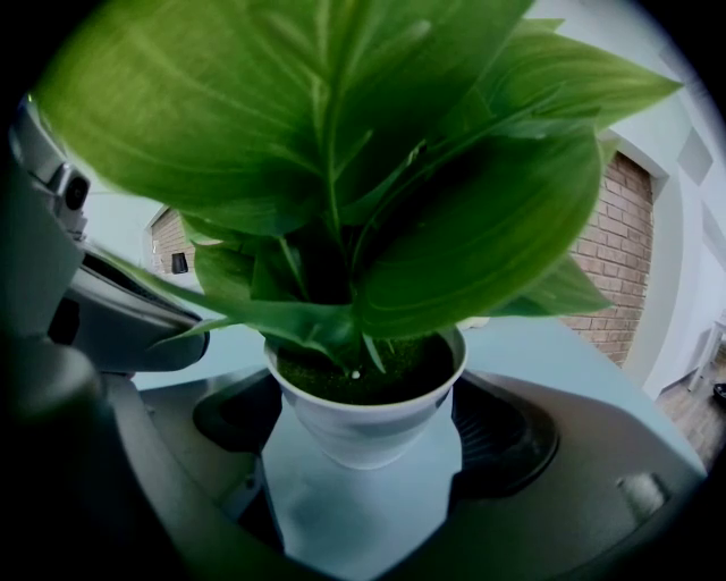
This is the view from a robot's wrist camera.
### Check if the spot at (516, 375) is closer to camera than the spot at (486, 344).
Yep

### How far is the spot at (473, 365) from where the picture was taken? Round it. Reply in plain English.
Looks like 17 centimeters.

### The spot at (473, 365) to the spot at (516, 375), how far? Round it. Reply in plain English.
I get 5 centimeters.

